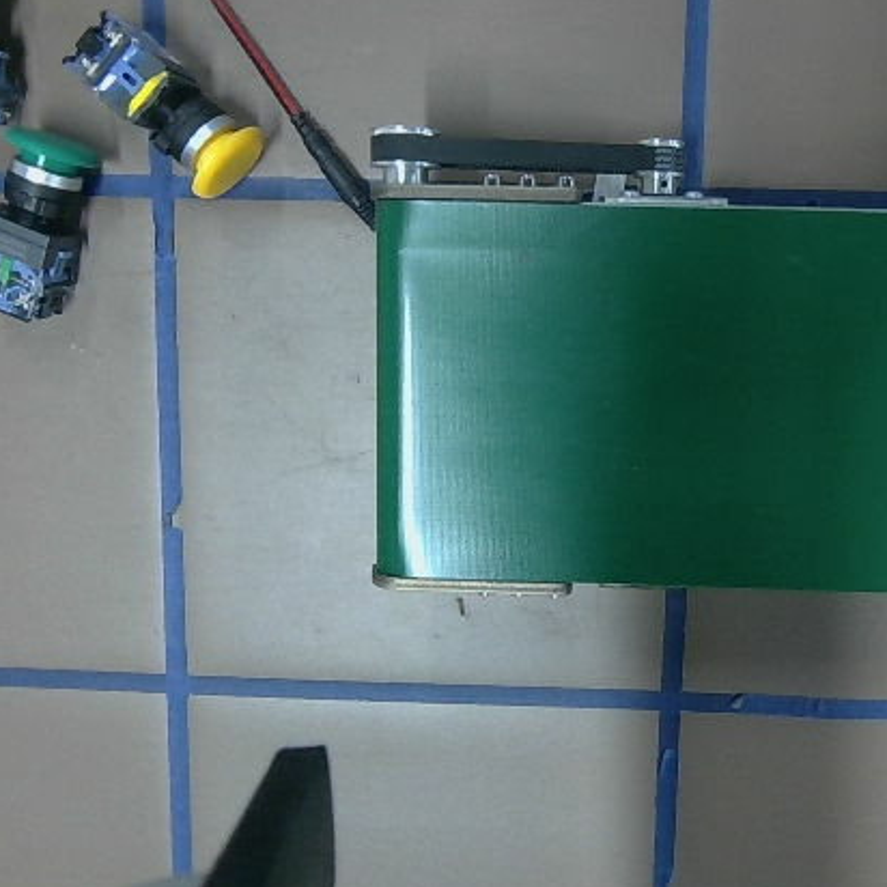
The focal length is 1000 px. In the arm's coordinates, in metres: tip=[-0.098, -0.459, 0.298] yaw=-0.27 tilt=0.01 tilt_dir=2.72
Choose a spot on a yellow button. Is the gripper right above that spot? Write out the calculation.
Yellow button: at (179, 113)
Spot straight below the gripper: (595, 486)
Error right in the image: about -0.168 m
Error up in the image: about 0.154 m
Image right, in the arm's axes = (cos(yaw), sin(yaw)) = (cos(-0.27), sin(-0.27)) = (0.964, -0.267)
Image up, in the arm's axes = (-sin(yaw), cos(yaw)) = (0.267, 0.964)
Move = error right * image right + error up * image up = -0.168 * (0.964, -0.267) + 0.154 * (0.267, 0.964) = (-0.121, 0.193) m
Target = tip + move = (-0.098, -0.459) + (-0.121, 0.193) = (-0.219, -0.266) m
Length of the move = sqrt((-0.121)^2 + 0.193^2) = 0.228 m
Lined up (within 0.02 m)? 0.228 >= 0.02, so no
